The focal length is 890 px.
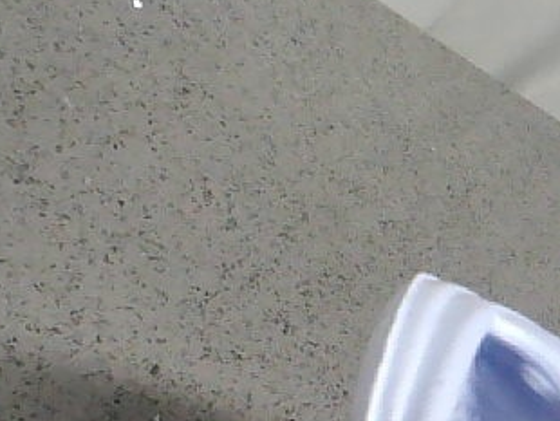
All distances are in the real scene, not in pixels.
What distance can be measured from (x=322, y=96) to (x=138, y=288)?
0.18 metres

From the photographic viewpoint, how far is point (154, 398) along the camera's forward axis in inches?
12.47

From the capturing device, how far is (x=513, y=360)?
0.451ft

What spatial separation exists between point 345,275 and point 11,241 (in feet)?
0.52

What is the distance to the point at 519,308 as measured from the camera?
502 mm

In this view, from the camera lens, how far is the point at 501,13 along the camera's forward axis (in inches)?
24.13

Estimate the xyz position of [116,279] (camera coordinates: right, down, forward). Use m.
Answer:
(-0.059, 0.025, 0.332)

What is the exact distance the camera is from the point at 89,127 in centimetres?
36.1

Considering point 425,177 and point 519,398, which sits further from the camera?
point 425,177

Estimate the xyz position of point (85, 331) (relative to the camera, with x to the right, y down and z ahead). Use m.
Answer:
(-0.065, 0.041, 0.313)

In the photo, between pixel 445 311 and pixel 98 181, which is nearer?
pixel 445 311

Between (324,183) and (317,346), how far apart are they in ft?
0.31

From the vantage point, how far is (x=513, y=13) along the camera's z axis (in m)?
0.61

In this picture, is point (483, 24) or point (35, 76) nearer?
point (35, 76)

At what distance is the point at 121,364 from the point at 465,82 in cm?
36.3

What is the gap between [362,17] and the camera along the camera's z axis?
54.7cm

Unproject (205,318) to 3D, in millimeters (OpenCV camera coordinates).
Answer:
(-29, 42, 349)

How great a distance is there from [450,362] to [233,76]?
33.2 cm

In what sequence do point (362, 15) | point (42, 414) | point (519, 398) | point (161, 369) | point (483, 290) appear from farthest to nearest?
point (362, 15) > point (483, 290) > point (161, 369) > point (42, 414) > point (519, 398)

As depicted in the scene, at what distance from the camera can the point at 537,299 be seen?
1.711 ft

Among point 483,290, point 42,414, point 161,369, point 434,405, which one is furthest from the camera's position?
point 483,290

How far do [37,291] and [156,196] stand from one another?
0.235 ft

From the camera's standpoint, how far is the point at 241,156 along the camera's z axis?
41.0cm
